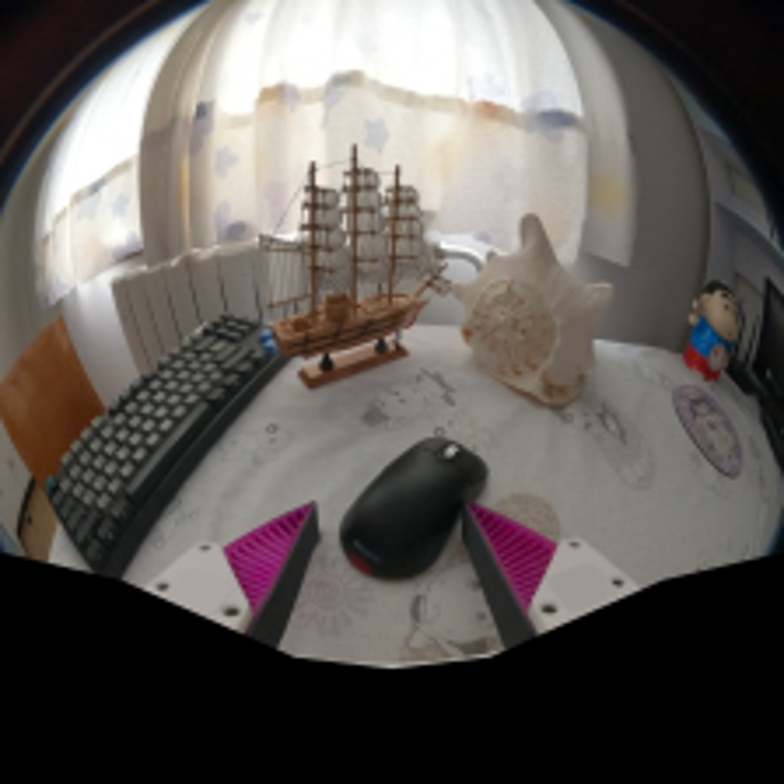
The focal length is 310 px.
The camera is 19.6 centimeters above the table.
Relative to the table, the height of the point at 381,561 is 1.5 centimeters.
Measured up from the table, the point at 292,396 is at 0.0 centimeters.
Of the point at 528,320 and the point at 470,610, the point at 528,320 is higher.
